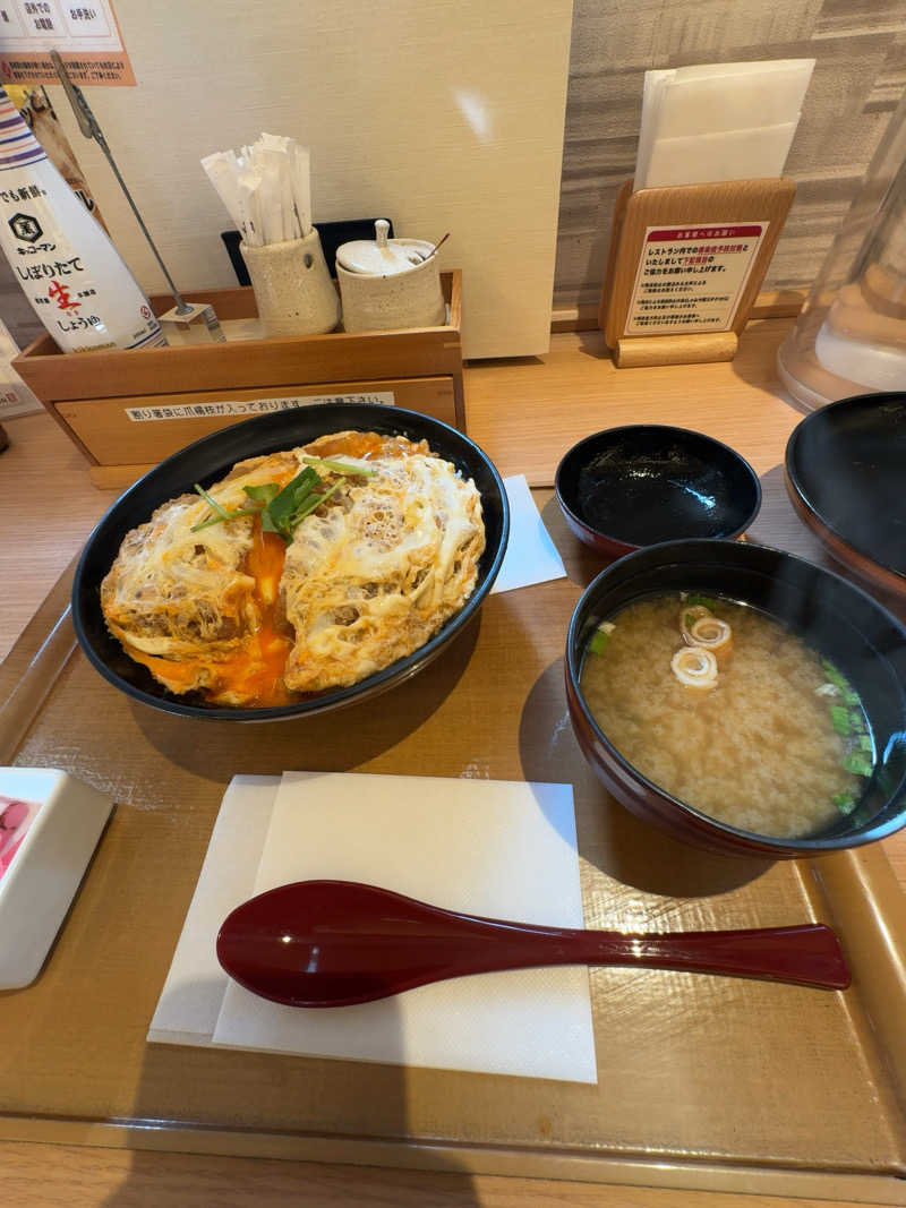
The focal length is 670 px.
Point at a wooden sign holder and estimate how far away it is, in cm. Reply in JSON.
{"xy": [691, 215], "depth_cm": 33.3}
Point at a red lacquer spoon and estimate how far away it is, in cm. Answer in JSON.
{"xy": [450, 943], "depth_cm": 20.6}
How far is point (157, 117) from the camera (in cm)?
32.0
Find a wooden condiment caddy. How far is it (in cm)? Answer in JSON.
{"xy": [237, 382], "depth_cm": 32.7}
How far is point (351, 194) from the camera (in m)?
0.346
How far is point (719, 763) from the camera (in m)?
0.220
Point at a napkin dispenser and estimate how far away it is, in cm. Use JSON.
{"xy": [700, 210], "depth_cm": 33.1}
